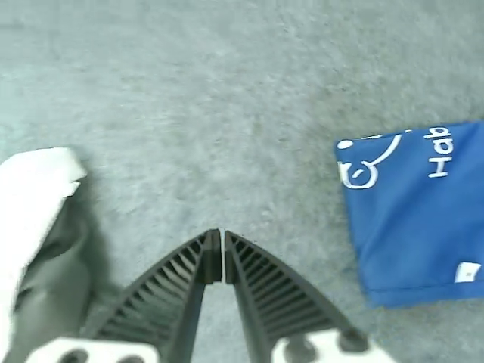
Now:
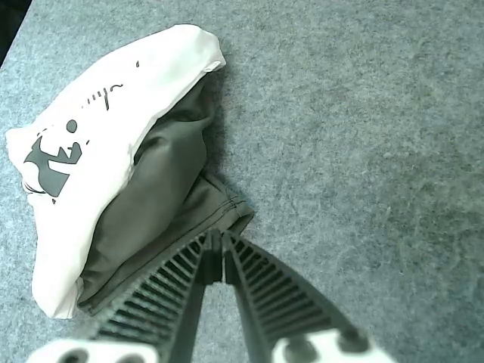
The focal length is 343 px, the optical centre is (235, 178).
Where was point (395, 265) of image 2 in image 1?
hidden
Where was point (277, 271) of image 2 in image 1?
on the gripper
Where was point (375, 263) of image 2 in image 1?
hidden
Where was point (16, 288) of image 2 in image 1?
out of view
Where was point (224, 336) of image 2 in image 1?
out of view
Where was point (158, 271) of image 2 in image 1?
on the gripper
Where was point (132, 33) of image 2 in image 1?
out of view
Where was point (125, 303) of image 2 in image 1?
on the gripper
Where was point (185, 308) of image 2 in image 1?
on the gripper
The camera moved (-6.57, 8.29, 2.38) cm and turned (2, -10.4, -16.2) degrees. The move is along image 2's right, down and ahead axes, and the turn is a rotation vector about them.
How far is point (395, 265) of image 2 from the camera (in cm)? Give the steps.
In image 1: hidden, so can't triangulate
Depth ≈ 25.4 cm
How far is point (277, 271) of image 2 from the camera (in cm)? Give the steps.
In image 1: it moves with the camera, so can't triangulate
Depth ≈ 10.5 cm
